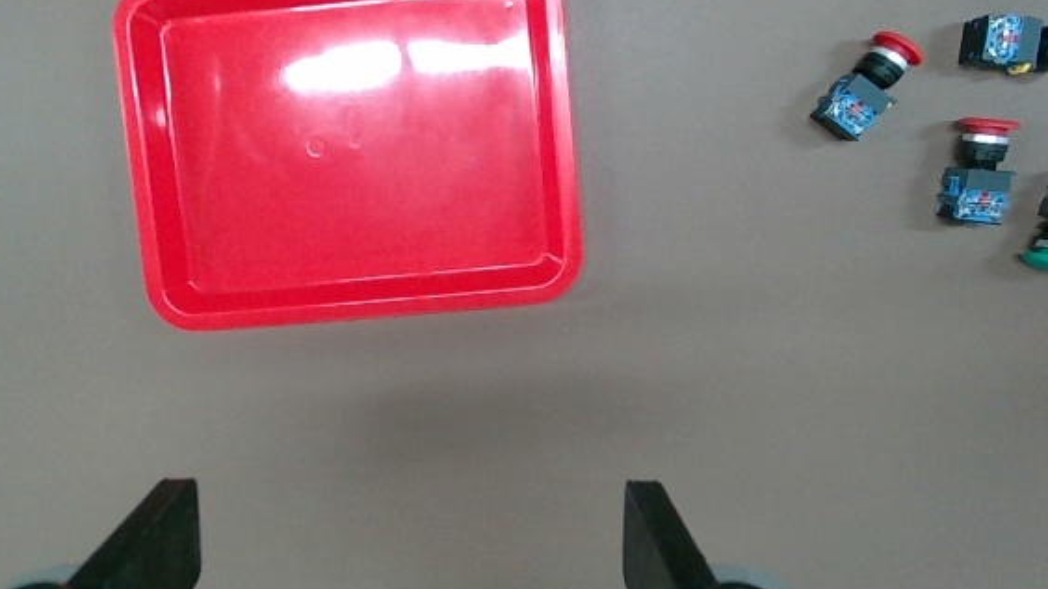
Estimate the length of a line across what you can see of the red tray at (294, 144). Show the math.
Physical size ~ 32.9 cm
Endpoints: (129, 159), (573, 119)
Size in the image = sqrt((573 - 129)**2 + (159 - 119)**2) = 446 px
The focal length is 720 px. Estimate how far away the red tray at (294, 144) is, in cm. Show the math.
Depth = focal length * physical size / size in the image = 720 * 32.9 / 446 = 53.1 cm
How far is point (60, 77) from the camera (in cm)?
55.8
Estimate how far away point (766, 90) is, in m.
0.550
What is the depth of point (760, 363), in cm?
56.8
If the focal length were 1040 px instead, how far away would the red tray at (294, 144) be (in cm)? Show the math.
Depth = focal length * physical size / size in the image = 1040 * 32.9 / 446 = 76.7 cm
